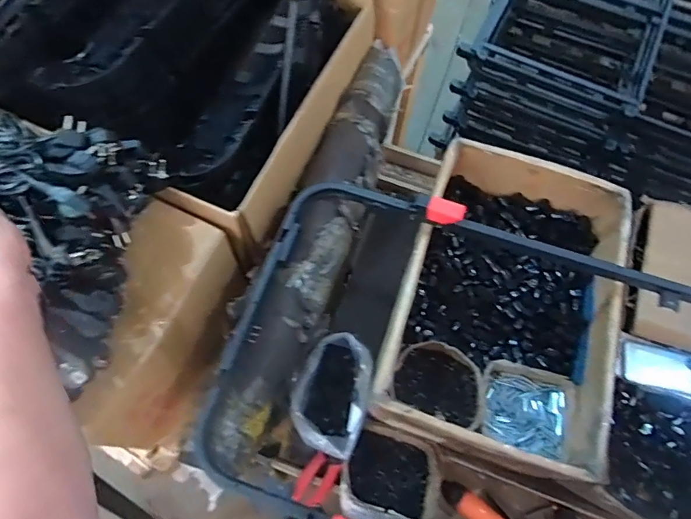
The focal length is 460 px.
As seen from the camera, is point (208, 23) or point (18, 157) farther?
point (208, 23)

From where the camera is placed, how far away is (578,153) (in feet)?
5.18

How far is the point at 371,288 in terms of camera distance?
3.742 feet

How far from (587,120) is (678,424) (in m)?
0.99

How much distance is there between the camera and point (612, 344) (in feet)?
2.41

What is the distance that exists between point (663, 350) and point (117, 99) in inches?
40.39

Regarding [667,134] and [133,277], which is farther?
[667,134]

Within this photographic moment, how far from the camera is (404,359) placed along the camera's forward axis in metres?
0.81

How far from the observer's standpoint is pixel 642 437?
2.655 ft

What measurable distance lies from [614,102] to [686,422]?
95.8cm

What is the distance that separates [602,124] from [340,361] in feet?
3.86

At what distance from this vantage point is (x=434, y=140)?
1.76 meters

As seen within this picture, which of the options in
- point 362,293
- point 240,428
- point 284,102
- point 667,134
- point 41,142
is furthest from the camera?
point 667,134

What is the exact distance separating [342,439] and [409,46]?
0.94m

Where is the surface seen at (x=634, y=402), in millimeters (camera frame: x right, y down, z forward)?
(516, 255, 819)

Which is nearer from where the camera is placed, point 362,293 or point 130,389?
point 130,389

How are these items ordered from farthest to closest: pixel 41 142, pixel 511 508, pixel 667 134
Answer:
1. pixel 667 134
2. pixel 511 508
3. pixel 41 142

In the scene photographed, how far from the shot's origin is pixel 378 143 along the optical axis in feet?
2.88

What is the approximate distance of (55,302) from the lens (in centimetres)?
61.7

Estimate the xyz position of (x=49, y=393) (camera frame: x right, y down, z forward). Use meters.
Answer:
(-0.269, 0.122, 0.417)

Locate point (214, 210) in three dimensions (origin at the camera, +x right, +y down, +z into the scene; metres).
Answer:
(-0.196, -0.073, 0.685)

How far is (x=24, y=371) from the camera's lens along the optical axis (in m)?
0.41

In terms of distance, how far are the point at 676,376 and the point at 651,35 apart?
1.39m
